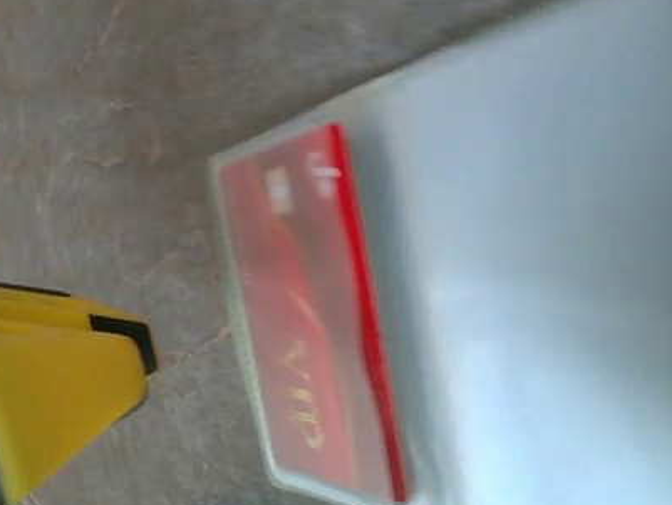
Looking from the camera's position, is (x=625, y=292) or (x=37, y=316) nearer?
(x=625, y=292)

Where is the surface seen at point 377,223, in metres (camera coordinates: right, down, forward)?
(0.009, -0.006, 0.151)

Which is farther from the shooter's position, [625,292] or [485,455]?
[485,455]

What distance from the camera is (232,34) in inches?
7.28

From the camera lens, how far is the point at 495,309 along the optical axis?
0.430ft

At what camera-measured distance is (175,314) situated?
0.25 meters

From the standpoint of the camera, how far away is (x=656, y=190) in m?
0.10

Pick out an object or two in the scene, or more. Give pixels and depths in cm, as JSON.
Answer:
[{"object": "card holder", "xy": [567, 284], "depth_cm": 11.9}]

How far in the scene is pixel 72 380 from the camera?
0.444ft

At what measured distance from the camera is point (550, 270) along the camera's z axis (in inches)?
4.78

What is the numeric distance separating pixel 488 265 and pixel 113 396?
86mm

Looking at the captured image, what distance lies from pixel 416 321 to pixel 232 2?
102mm

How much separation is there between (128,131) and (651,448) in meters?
0.21

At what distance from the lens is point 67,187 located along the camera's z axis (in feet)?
1.02

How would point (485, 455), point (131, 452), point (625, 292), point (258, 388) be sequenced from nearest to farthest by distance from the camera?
1. point (625, 292)
2. point (485, 455)
3. point (258, 388)
4. point (131, 452)

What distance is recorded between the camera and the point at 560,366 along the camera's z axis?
0.12 metres

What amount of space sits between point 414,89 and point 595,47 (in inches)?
1.50

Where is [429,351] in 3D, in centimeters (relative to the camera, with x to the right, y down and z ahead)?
(2.1, 2.2, 14.5)
